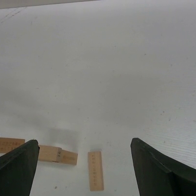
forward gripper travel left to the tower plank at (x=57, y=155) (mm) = 84
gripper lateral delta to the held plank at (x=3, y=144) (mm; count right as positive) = -131
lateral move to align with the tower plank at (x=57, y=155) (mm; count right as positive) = -53
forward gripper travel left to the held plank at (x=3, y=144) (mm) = 78
